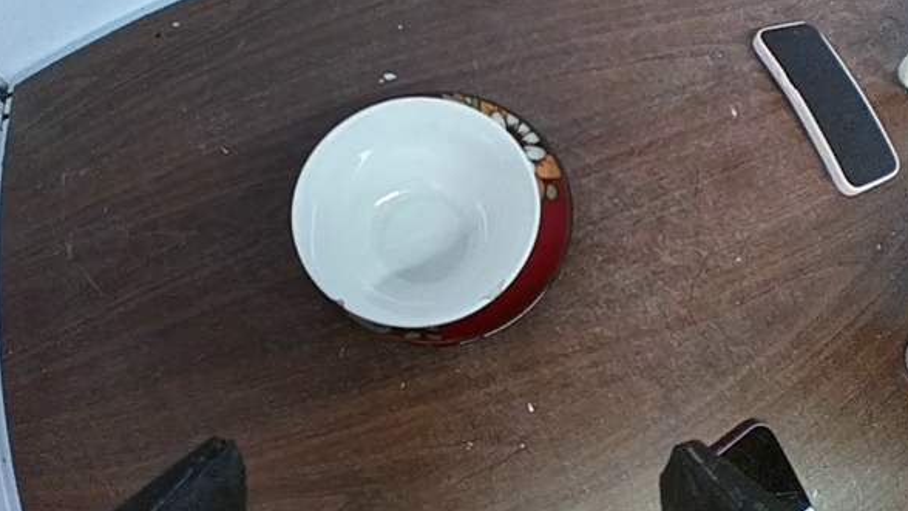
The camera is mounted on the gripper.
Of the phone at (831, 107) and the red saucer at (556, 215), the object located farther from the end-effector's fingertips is the phone.
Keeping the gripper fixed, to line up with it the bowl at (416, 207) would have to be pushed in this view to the right.
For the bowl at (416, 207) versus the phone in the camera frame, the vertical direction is down.
